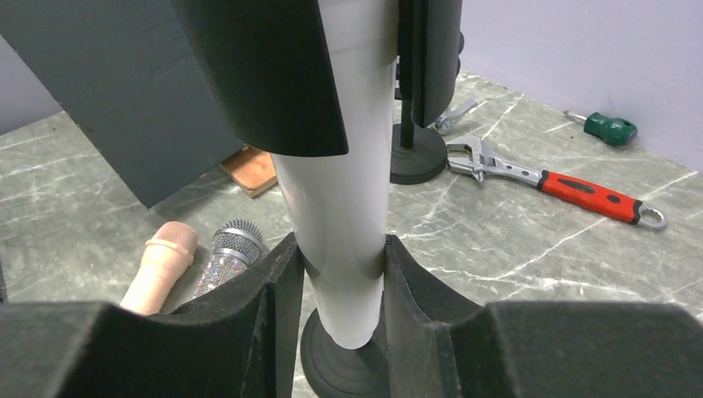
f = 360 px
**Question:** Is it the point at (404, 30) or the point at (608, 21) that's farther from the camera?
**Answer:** The point at (608, 21) is farther.

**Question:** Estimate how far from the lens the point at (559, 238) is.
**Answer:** Looks like 39.4 cm.

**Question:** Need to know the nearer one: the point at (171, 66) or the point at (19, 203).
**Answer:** Going with the point at (171, 66).

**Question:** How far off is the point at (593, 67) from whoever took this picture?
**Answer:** Estimated at 47.6 cm.

